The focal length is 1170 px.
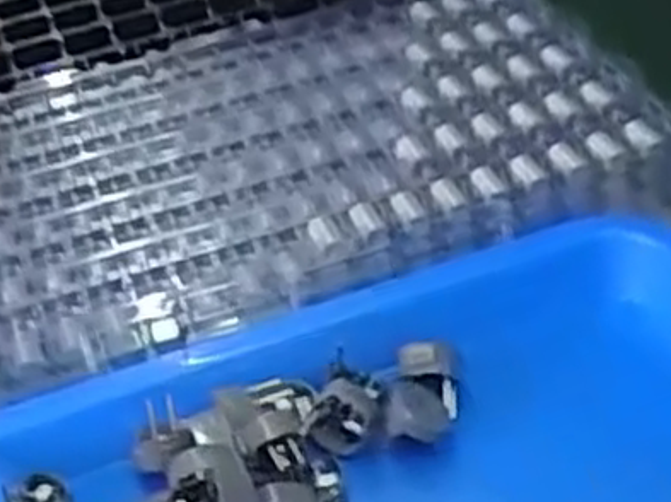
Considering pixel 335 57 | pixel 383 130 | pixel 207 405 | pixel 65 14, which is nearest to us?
pixel 207 405

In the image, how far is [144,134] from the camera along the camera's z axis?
0.619 metres

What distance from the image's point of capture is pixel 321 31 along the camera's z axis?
68.8 centimetres

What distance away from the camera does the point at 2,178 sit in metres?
0.611

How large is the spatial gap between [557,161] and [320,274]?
0.129 m

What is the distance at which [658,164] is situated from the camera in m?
0.557

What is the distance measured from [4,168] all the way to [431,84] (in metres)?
0.228

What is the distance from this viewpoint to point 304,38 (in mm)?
688

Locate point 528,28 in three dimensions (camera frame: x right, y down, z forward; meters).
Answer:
(0.106, -0.122, 0.655)

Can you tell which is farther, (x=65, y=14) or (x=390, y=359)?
(x=65, y=14)

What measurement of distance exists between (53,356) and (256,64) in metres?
0.245

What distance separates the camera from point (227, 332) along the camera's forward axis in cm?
50.3

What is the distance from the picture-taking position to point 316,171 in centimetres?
58.5

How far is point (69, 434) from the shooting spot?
0.468m

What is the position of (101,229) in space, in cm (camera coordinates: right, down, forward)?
(-11.2, -1.0, 56.3)

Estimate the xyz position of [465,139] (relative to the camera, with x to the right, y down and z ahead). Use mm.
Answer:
(62, -53, 564)

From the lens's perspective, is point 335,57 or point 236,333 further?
point 335,57

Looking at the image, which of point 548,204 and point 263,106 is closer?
point 548,204

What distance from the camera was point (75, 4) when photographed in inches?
31.45

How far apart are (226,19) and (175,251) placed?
0.252 m

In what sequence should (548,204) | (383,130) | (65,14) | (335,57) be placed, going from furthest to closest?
(65,14) → (335,57) → (383,130) → (548,204)

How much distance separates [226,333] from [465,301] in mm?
103

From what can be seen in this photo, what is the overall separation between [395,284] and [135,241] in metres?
0.127
